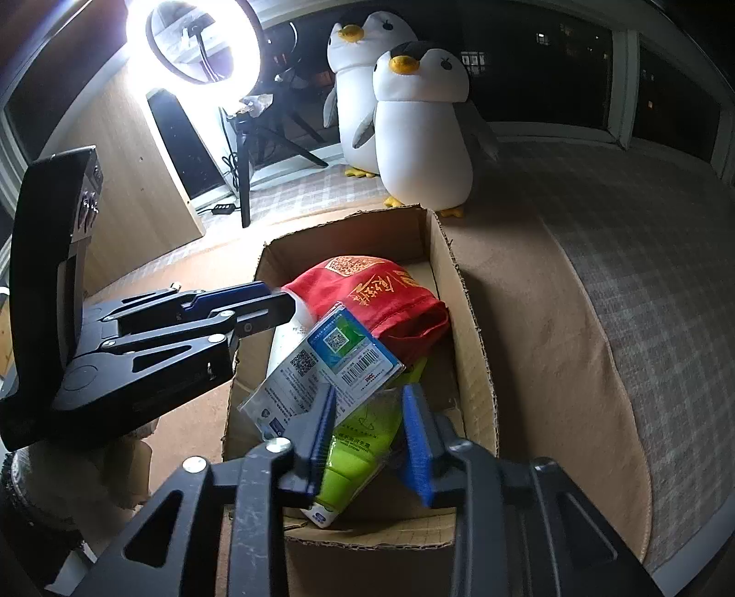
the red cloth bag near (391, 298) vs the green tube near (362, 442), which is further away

The red cloth bag.

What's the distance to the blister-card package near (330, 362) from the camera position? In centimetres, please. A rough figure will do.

17 centimetres.

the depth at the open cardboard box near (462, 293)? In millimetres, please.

188 millimetres.

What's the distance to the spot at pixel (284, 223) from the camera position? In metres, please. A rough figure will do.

0.40 metres.

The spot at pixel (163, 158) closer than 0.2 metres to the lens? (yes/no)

No.

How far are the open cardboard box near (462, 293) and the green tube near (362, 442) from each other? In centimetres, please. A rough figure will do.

12 centimetres.

